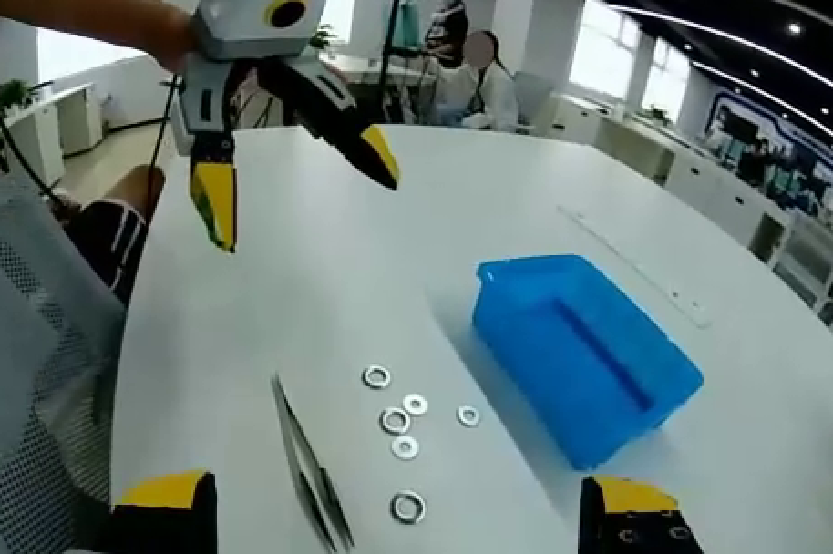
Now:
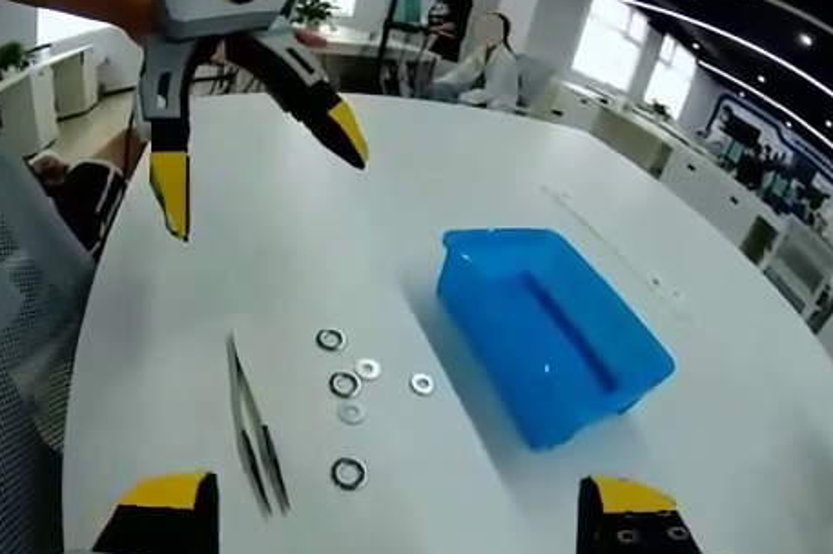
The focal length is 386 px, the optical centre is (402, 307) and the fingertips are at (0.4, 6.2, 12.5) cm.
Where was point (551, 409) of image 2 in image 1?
[592, 430]
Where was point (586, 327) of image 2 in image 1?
[616, 347]
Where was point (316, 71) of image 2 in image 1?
[346, 97]
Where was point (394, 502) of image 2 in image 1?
[452, 533]
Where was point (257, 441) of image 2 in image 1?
[316, 482]
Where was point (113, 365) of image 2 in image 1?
[155, 408]
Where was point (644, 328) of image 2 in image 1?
[671, 344]
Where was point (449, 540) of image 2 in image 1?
out of view
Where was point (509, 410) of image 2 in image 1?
[553, 436]
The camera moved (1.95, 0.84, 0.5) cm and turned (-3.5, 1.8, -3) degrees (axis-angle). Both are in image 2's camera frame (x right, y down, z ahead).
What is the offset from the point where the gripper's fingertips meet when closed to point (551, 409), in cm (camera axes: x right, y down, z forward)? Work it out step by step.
Match in image 1: (592, 430)
Lens distortion: too large to triangulate
Estimated depth ≈ 20.1 cm
Right of the camera ≈ 8.4 cm
Down from the camera ≈ 5.7 cm
Offset = (right, down, depth) - fingertips = (8.4, 5.7, 20.1) - (0.4, 6.2, 12.5) = (8.0, -0.5, 7.6) cm
Between the fingers? no
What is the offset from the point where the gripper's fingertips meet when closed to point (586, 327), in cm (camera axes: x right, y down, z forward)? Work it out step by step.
Match in image 1: (616, 347)
Lens distortion: too large to triangulate
Estimated depth ≈ 29.8 cm
Right of the camera ≈ 15.4 cm
Down from the camera ≈ 1.6 cm
Offset = (right, down, depth) - fingertips = (15.4, 1.6, 29.8) - (0.4, 6.2, 12.5) = (15.0, -4.6, 17.3) cm
Between the fingers? no
